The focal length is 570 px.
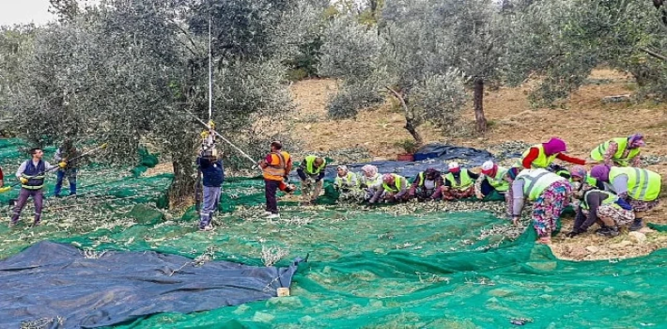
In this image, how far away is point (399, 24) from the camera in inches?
1344

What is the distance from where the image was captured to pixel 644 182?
26.2 feet

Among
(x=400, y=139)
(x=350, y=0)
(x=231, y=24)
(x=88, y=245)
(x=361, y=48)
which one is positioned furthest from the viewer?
(x=350, y=0)

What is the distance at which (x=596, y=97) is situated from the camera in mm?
24219

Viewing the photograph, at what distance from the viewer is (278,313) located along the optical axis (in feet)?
19.2

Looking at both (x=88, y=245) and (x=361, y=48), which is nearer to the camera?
(x=88, y=245)

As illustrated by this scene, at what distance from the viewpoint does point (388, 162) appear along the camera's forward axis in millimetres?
17859

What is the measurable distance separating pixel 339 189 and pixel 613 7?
21.8 feet

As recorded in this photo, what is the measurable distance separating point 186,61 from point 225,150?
6.49 feet

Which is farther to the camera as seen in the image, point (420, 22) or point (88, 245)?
point (420, 22)

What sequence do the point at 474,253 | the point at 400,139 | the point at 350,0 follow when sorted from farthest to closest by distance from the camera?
the point at 350,0, the point at 400,139, the point at 474,253

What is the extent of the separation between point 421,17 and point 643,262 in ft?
77.9

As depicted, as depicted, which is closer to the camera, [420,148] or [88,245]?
[88,245]

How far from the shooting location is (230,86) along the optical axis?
1175 centimetres

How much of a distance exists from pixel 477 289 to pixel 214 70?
7737 mm

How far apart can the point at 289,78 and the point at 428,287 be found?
30.5 meters

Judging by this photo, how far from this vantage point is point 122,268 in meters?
7.70

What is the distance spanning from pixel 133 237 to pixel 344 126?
1606cm

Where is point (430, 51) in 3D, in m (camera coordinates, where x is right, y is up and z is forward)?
(3.55, 4.14, 21.00)

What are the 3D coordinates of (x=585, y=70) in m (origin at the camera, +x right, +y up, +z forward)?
(5.73, 2.13, 12.97)

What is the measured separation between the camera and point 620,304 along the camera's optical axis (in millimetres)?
5293

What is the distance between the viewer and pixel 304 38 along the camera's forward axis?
43.2 ft

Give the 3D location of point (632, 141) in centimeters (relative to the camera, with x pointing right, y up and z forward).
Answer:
(511, 39, 978)
